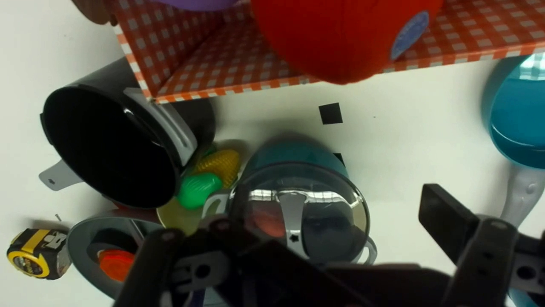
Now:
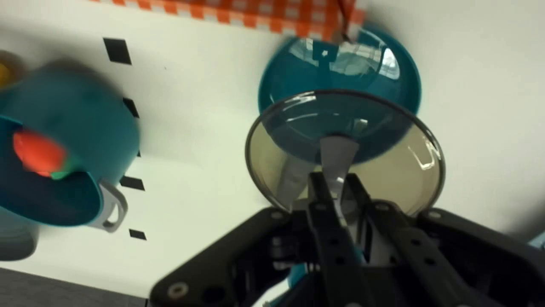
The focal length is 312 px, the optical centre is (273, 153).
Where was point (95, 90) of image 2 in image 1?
[317, 151]
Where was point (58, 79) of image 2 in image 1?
[290, 150]
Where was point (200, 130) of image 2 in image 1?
[405, 165]
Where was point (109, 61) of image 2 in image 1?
[322, 125]
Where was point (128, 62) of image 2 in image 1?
[340, 121]
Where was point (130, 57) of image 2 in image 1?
[341, 116]
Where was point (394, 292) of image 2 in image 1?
on the gripper
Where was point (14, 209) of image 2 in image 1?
hidden
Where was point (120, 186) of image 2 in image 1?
hidden
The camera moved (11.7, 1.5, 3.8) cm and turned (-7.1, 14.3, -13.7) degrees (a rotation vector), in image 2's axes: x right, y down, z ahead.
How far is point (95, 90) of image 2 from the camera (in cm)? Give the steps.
In image 1: (317, 151)
Lens distortion: small
Without the rotation = (317, 151) rotated by (7.1, -14.3, 13.7) degrees = (243, 114)
Shift in x = 243 - 95 = 148 px
Pixels from centre = 243 - 273 = -30 px
Depth = (focal length * move right - pixels from centre * move ahead) / shift = (312 * 11.7 - (-30) * 3.8) / 148 = (3650.4 - (-114)) / 148 = 3764.4 / 148 = 25.4 cm
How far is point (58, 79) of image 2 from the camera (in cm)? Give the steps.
In image 1: (290, 150)
Lens distortion: small
Without the rotation = (290, 150) rotated by (7.1, -14.3, 13.7) degrees = (217, 106)
Shift in x = 217 - 58 = 159 px
Pixels from centre = 217 - 273 = -56 px
Depth = (focal length * move right - pixels from centre * move ahead) / shift = (312 * 11.7 - (-56) * 3.8) / 159 = (3650.4 - (-212.8)) / 159 = 3863.2 / 159 = 24.3 cm
